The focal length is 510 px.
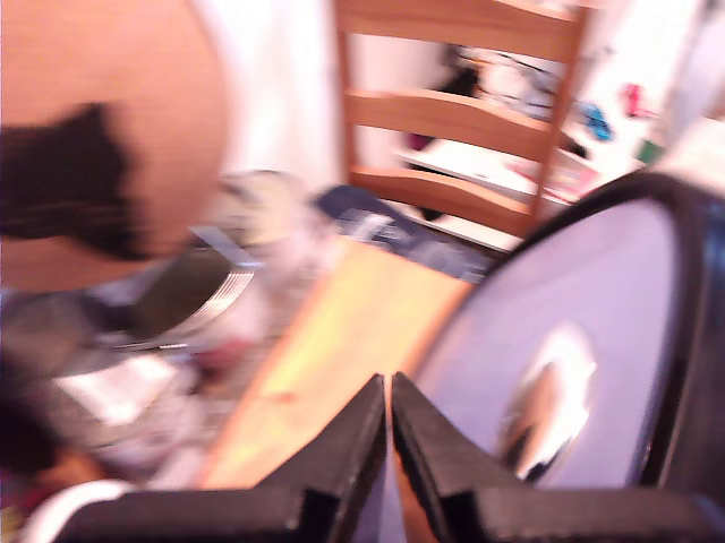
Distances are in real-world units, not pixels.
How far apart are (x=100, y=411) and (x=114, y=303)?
9.0 cm

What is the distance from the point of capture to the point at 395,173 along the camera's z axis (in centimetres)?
82.1

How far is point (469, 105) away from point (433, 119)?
0.056 m

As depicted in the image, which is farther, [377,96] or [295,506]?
[377,96]

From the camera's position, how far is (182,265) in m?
0.460

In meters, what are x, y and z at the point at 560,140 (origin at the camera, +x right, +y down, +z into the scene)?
(0.246, -0.164, 0.654)

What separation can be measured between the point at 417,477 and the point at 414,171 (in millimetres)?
761

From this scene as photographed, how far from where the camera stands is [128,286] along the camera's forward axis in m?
0.447

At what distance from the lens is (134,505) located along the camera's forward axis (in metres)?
0.057

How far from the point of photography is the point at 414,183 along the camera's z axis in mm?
821

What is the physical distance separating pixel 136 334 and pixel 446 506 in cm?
40.7

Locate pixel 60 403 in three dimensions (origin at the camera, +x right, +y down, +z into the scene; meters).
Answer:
(-0.232, 0.102, 0.391)

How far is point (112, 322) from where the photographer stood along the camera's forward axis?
426 millimetres

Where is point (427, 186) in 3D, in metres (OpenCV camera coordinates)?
(0.097, -0.134, 0.817)

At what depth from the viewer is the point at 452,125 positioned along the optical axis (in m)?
0.712

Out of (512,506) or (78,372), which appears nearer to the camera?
(512,506)

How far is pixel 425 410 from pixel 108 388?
372 mm

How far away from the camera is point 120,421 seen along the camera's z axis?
0.412 m

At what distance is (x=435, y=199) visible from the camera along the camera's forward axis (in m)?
0.832

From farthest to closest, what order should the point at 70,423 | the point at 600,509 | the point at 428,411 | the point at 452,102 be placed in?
the point at 452,102
the point at 70,423
the point at 428,411
the point at 600,509

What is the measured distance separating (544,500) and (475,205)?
78.4 centimetres

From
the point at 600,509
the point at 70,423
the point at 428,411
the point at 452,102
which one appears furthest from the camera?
the point at 452,102
